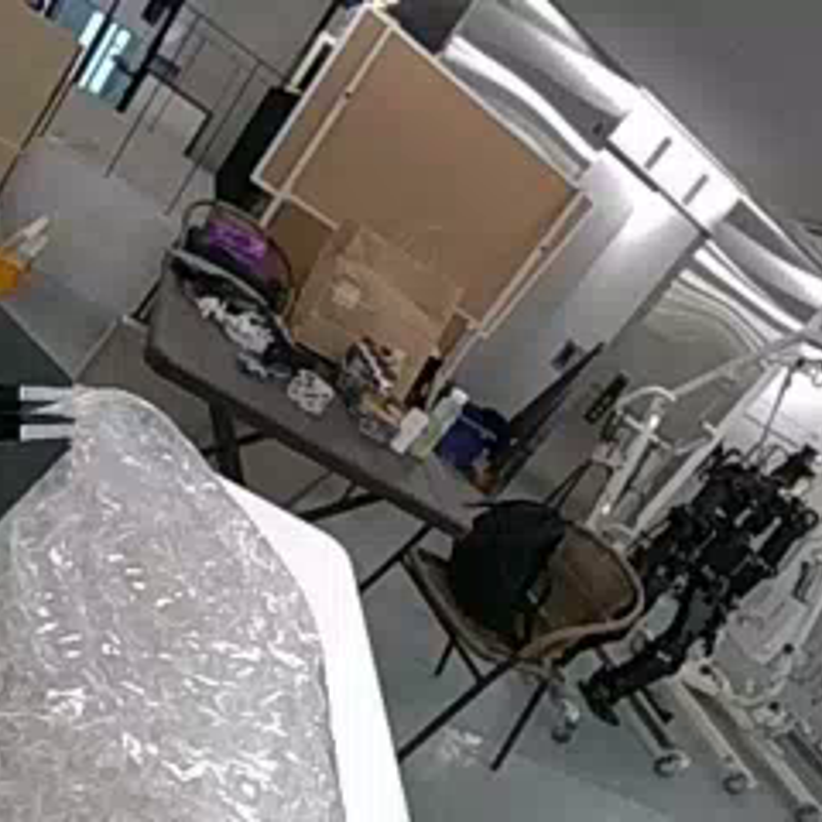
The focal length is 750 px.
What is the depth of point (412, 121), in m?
3.395
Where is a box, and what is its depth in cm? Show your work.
Pixel: (378, 296)
Edges: (313, 274), (436, 342)
Apparent size = sqrt((436 - 313)^2 + (342 - 274)^2) = 141 px
Real size: about 36.7 cm
Distance = focal length * real size / apparent size = 750 * 36.7 / 141 = 195.2 cm
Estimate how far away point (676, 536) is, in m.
2.876
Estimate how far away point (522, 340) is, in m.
5.437
